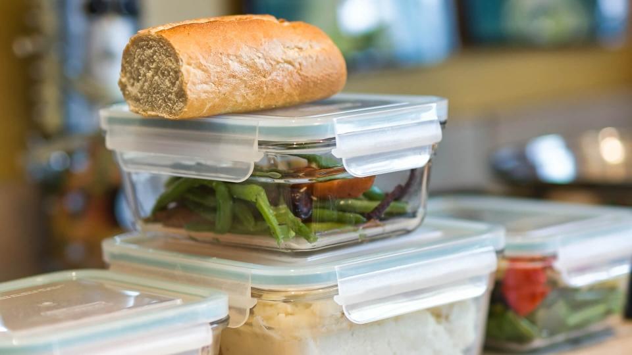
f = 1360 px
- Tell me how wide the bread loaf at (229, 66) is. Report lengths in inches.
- 2.0 in.
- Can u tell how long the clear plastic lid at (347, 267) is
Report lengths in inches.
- 8.2 in.
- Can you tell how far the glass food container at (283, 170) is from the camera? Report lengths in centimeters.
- 69.8 cm.
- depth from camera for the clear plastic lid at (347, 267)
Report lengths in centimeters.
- 70.3 cm.
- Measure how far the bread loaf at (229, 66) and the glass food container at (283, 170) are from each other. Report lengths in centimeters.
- 6.1 cm.
